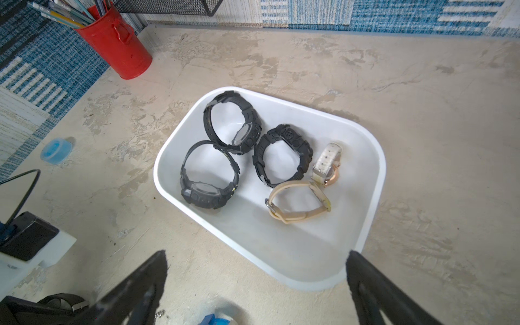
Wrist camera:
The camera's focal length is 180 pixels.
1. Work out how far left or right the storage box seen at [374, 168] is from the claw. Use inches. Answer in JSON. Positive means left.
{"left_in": -5}
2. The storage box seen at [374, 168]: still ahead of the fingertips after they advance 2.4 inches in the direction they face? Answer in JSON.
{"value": true}
